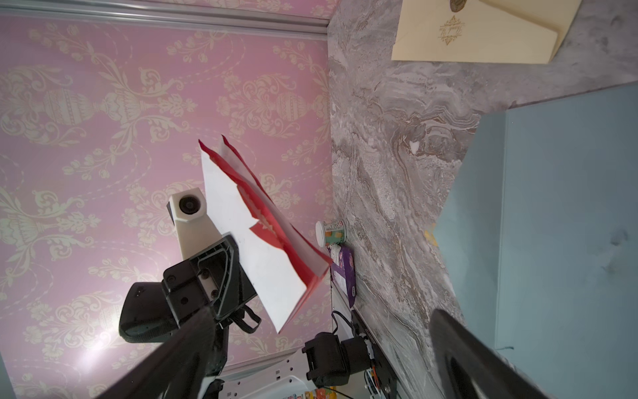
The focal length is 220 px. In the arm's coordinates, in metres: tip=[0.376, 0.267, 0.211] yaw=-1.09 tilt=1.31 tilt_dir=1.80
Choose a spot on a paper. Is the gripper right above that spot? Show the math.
Paper: pixel (263, 259)
Spot straight below the gripper: (616, 262)
Error right in the picture: about -0.065 m
Error up in the picture: about -0.002 m
Picture right, in the arm's axes = (cos(yaw), sin(yaw)) = (cos(-1.09), sin(-1.09)) = (0.462, -0.887)
Picture up, in the arm's axes = (-sin(yaw), cos(yaw)) = (0.887, 0.462)
Move = error right * picture right + error up * picture up = -0.065 * (0.462, -0.887) + (-0.002) * (0.887, 0.462) = (-0.032, 0.057) m
New position = tip + move = (0.376, 0.267) + (-0.032, 0.057) = (0.344, 0.324) m
Length of the move = sqrt((-0.032)^2 + 0.057^2) = 0.065 m
Lined up (within 0.02 m)? 0.065 >= 0.02, so no
